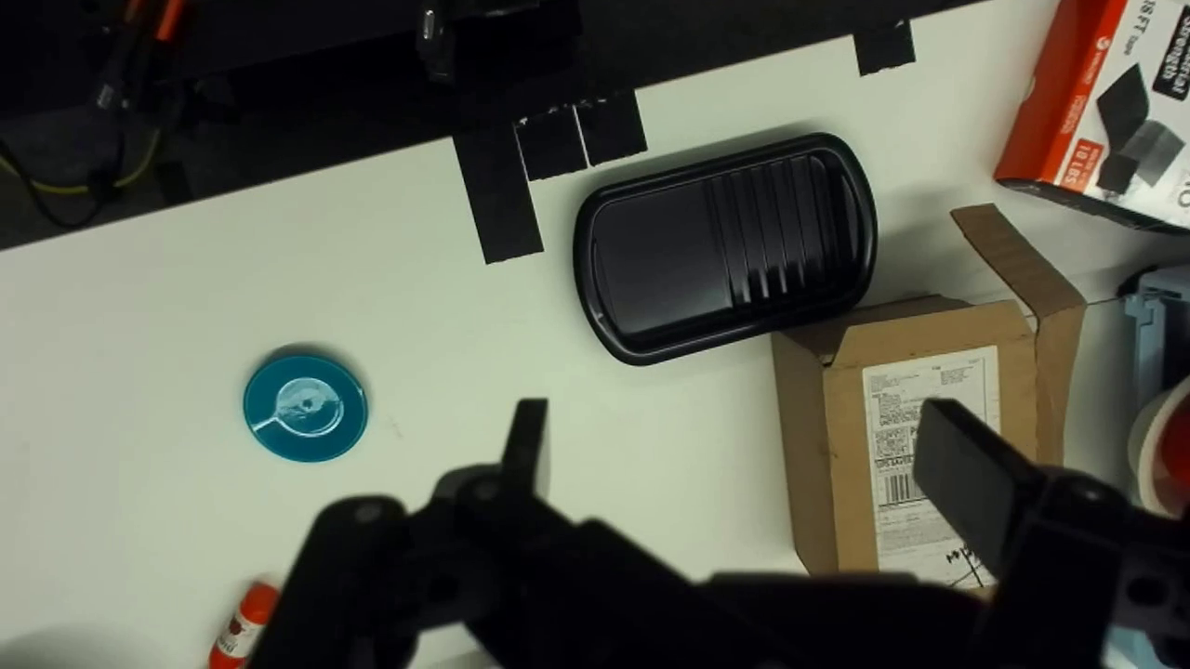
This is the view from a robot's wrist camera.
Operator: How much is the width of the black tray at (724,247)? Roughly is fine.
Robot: From the image, the width of the black tray at (724,247) is estimated at 0.15 meters.
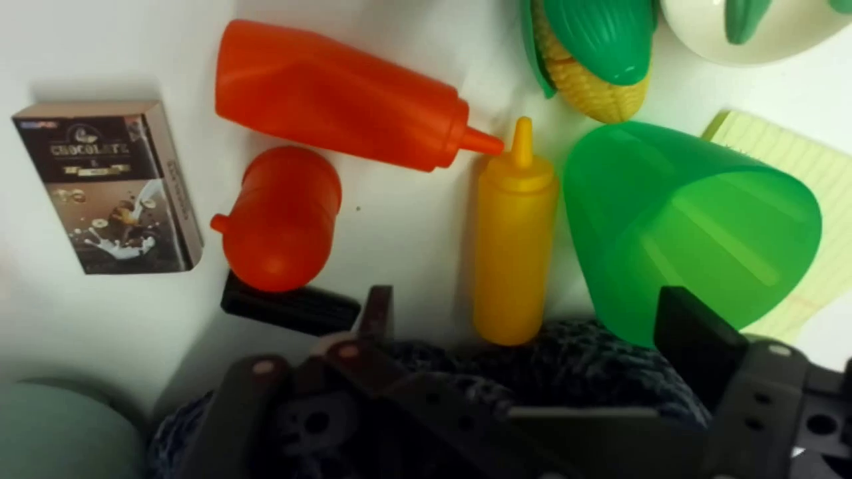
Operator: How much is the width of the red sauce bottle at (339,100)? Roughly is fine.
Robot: From the image, the width of the red sauce bottle at (339,100) is estimated at 0.04 meters.
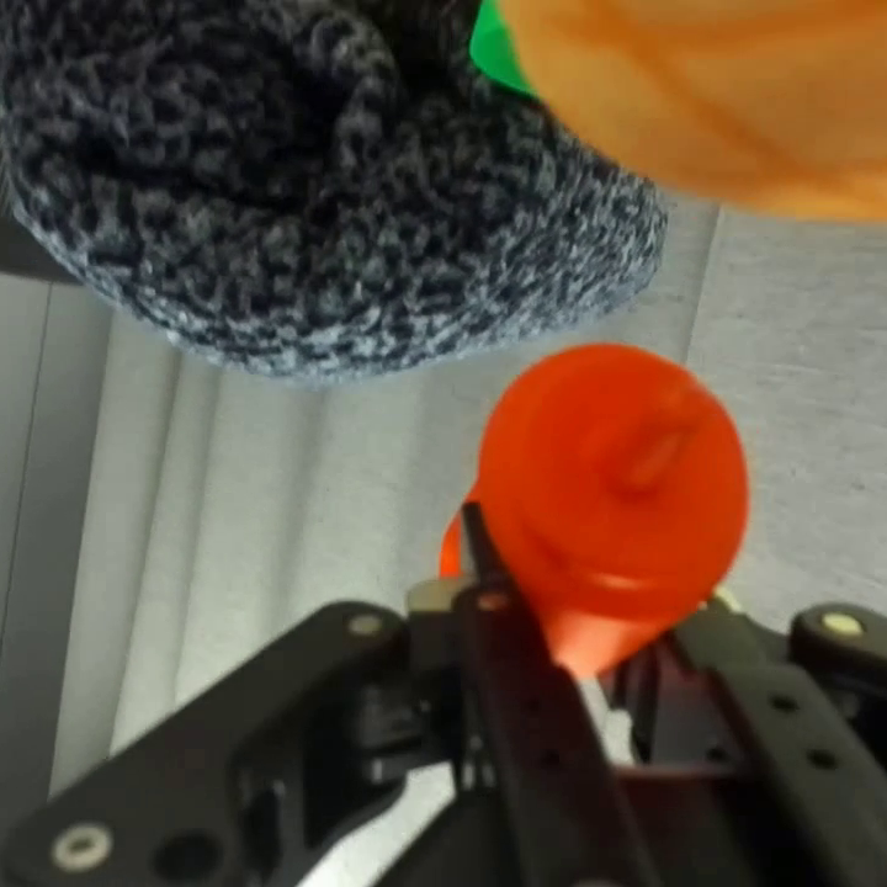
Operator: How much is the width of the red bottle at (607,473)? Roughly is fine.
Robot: From the image, the width of the red bottle at (607,473) is estimated at 0.03 meters.
